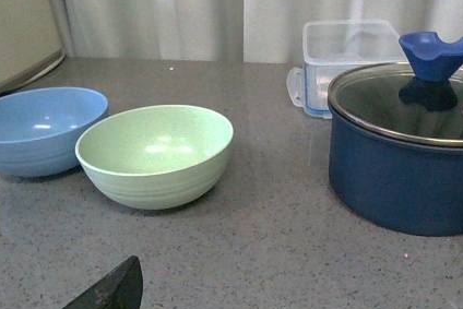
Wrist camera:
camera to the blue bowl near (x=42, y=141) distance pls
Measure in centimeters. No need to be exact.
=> 39 cm
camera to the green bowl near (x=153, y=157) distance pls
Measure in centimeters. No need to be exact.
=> 44 cm
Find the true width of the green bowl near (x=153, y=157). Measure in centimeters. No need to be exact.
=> 13 cm
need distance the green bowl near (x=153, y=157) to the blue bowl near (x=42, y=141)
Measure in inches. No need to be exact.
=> 4 in
